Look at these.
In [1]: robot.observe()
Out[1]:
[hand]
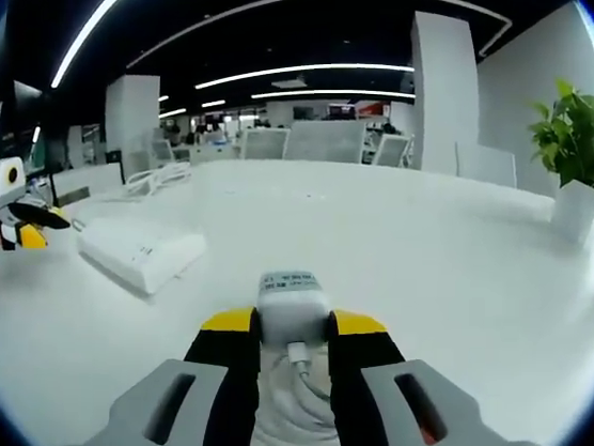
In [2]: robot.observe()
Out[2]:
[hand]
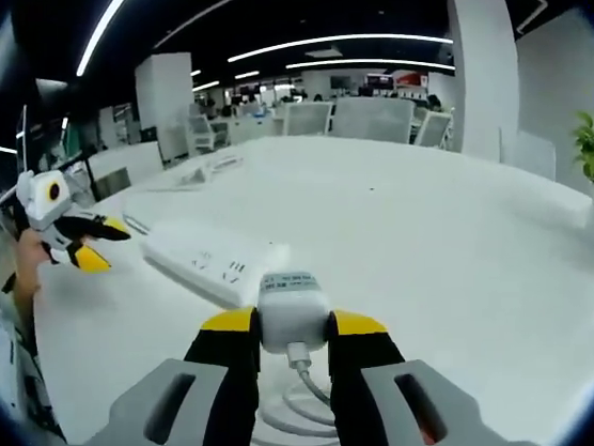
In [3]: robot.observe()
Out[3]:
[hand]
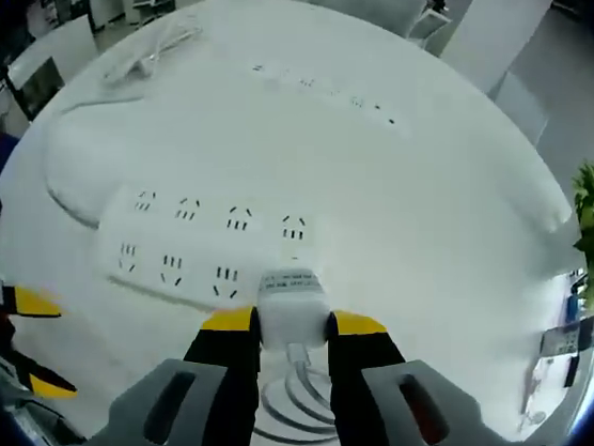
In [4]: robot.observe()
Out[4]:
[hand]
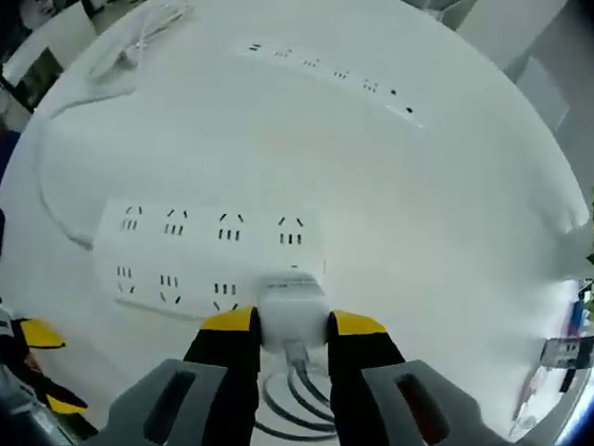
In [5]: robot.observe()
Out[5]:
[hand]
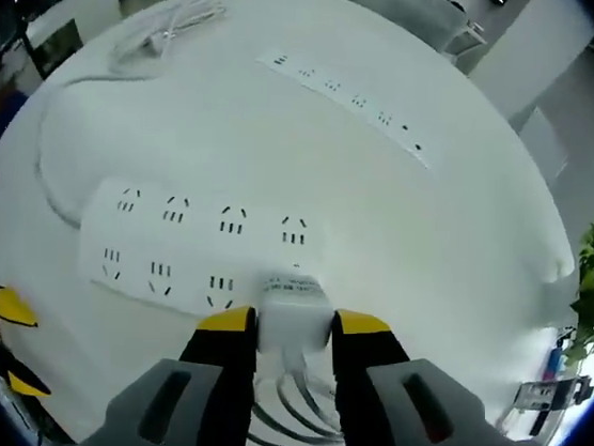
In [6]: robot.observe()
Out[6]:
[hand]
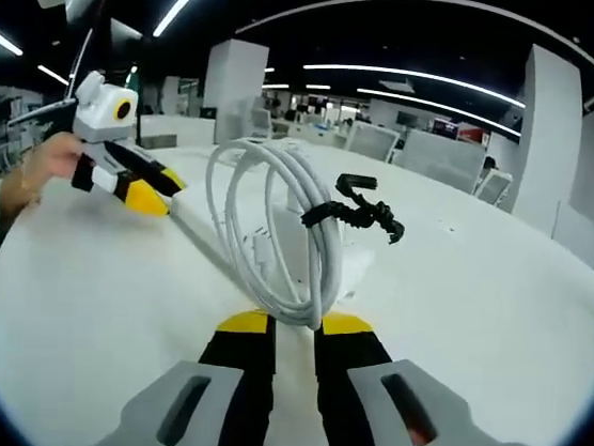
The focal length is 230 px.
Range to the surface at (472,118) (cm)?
308.9 cm.

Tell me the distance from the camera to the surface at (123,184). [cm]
17.4 cm.

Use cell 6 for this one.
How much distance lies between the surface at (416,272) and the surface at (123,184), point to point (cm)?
30.6 cm.

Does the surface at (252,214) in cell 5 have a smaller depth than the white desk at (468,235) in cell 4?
Yep.

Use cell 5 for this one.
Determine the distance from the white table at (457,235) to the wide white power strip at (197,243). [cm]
29.1 cm.

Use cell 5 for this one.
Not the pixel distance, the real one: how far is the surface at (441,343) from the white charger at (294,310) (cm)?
20.5 cm.

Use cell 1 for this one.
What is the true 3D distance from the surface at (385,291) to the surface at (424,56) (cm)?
272.1 cm.

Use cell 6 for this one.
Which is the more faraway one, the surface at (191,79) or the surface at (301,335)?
The surface at (191,79).

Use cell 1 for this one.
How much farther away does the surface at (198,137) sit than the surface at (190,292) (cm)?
345.1 cm.

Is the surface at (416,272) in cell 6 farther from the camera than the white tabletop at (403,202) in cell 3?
Nope.

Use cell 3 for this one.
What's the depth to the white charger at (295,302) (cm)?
10.3 cm.

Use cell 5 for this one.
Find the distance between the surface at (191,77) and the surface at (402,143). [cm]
28.0 cm.

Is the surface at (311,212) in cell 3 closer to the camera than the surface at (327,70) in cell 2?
Yep.

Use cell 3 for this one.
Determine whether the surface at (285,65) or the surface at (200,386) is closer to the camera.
The surface at (200,386).

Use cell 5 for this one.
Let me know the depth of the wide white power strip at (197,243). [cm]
16.2 cm.

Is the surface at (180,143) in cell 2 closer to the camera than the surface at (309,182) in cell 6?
Nope.

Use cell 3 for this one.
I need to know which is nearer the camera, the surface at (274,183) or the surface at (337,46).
The surface at (274,183).

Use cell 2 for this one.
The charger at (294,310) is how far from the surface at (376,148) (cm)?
81.2 cm.

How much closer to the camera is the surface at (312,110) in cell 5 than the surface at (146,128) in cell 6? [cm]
129.0 cm.

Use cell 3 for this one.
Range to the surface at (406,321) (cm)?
19.2 cm.

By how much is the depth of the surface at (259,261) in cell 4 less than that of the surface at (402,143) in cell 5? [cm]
8.5 cm.

